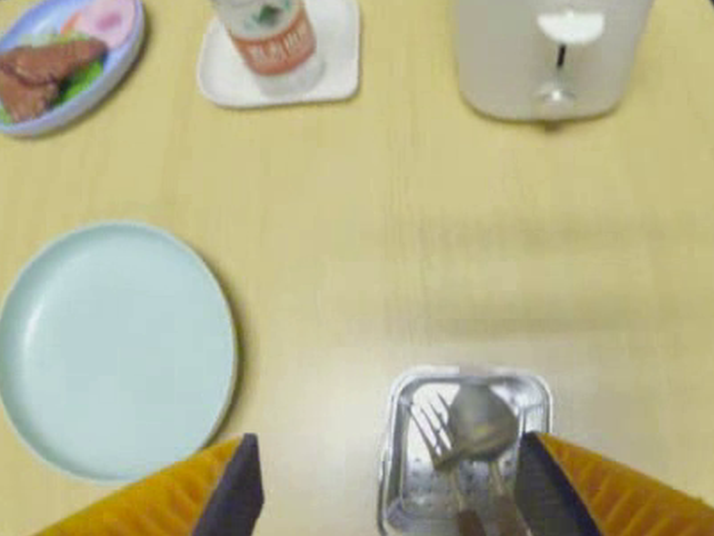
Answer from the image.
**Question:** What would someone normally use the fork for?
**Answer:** Picking up and eating food

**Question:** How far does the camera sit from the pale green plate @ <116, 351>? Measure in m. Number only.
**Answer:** 0.379

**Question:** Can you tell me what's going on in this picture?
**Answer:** A gripper with orange and black fingers hovers over a light wooden table holding a pale green plate, a metal tray with a fork and spoon, a dish of food, a labelled container on a white tray and a white appliance.

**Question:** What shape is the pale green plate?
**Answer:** Round

